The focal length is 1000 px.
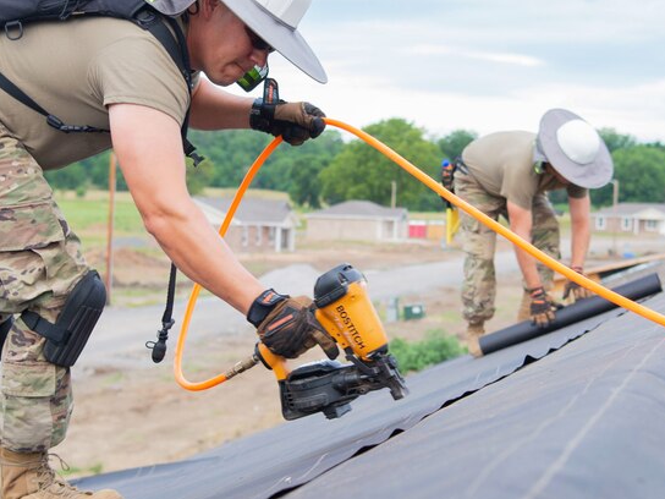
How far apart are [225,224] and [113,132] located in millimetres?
1161

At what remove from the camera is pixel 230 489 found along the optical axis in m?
2.78

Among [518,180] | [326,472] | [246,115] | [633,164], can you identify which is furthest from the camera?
[633,164]

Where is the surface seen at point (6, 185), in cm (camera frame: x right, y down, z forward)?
(-93, -18, 280)

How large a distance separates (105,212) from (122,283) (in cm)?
3891

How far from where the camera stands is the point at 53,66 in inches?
110

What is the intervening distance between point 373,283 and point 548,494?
37.1 meters

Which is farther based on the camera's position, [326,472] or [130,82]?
[130,82]

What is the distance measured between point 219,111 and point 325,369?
1.27 m

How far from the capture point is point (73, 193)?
75631mm

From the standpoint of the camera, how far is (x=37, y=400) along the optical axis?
9.28 feet

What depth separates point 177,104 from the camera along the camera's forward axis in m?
2.66

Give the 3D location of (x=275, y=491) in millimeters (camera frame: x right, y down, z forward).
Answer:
(-117, 492, 2053)

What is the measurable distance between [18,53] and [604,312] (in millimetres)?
3533

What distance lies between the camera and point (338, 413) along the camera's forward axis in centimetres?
289

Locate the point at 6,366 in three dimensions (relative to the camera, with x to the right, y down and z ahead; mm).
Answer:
(-926, 332, 2798)

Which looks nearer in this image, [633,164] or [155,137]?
[155,137]

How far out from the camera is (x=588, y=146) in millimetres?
6724

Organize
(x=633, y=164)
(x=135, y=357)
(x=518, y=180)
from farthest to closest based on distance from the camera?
(x=633, y=164) > (x=135, y=357) > (x=518, y=180)

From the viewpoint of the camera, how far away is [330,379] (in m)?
2.73

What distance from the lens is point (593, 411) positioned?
1.67 meters

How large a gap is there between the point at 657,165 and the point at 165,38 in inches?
3260

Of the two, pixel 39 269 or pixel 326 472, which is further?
pixel 39 269
